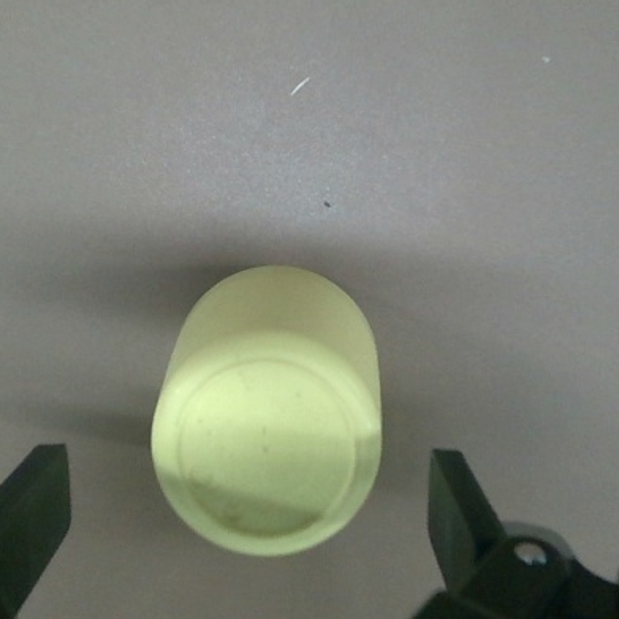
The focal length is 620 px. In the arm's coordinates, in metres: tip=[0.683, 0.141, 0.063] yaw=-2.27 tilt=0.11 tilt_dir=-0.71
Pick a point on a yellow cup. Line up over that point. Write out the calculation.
Yellow cup: at (268, 420)
Where the gripper would land: (254, 464)
Error right in the picture: about 0.005 m
Error up in the picture: about 0.017 m
Picture right, in the arm's axes = (cos(yaw), sin(yaw)) = (cos(-2.27), sin(-2.27)) = (-0.644, -0.765)
Picture up, in the arm's axes = (-sin(yaw), cos(yaw)) = (0.765, -0.644)
Move = error right * picture right + error up * picture up = 0.005 * (-0.644, -0.765) + 0.017 * (0.765, -0.644) = (0.010, -0.015) m
New position = tip + move = (0.683, 0.141) + (0.010, -0.015) = (0.693, 0.126) m
Length of the move = sqrt(0.010^2 + (-0.015)^2) = 0.018 m
Lined up already (within 0.02 m)? 0.018 < 0.02, so yes
